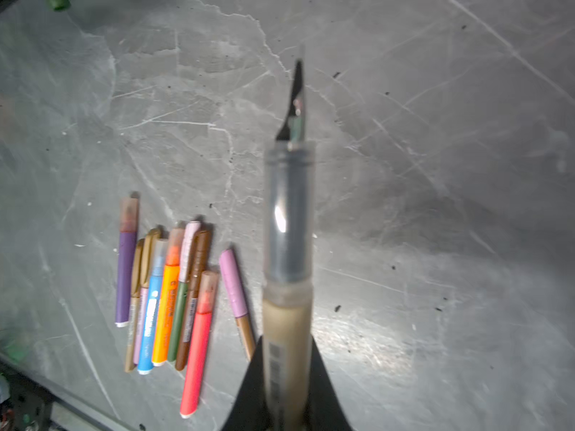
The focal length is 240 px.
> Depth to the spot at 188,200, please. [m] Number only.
0.255
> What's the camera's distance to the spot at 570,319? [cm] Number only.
16.1
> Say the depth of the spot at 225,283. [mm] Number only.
228
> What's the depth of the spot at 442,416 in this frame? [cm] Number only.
18.3
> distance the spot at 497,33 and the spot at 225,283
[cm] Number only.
28.1
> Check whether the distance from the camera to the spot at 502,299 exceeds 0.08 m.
Yes.
